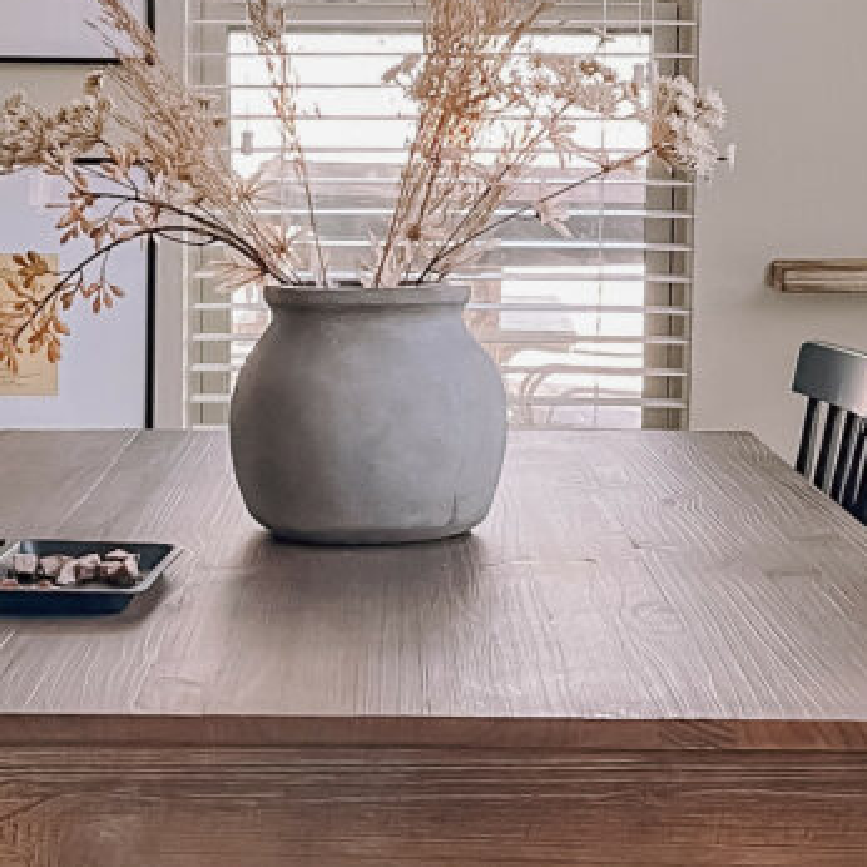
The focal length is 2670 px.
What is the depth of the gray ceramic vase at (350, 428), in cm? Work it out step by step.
Endpoints: (227, 419), (509, 419)
True size ~ 22.9 cm
Size in pixels = 509 - 227 = 282 px
Distance from the camera = focal length * true size / size in pixels = 2670 * 22.9 / 282 = 216.8 cm
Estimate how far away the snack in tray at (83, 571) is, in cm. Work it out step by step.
Endpoints: (7, 566), (144, 571)
True size ~ 10.0 cm
Size in pixels = sqrt((144 - 7)**2 + (571 - 566)**2) = 137 px
Distance from the camera = focal length * true size / size in pixels = 2670 * 10.0 / 137 = 194.9 cm
